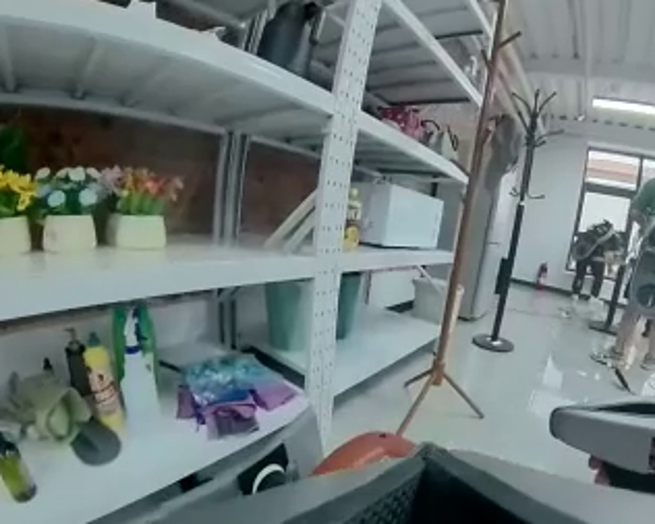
Let me know the depth of the spot at (202, 160). Answer in m. Just the number.

1.24

Looking at this photo, what's the depth of the spot at (131, 369) in m? Just the number.

0.68

Can you tell how far the spot at (548, 162) is from the camera in m? Just the number.

4.07

